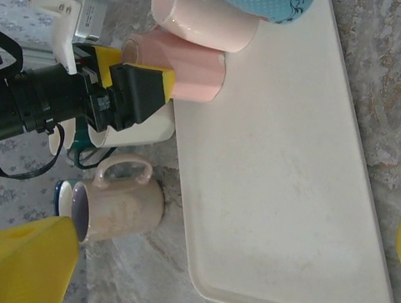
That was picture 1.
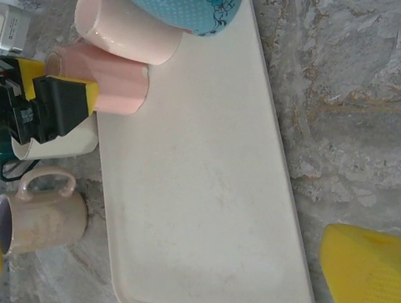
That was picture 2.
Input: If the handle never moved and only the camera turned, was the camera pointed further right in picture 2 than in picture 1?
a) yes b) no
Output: a
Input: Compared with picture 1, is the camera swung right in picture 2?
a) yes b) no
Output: a
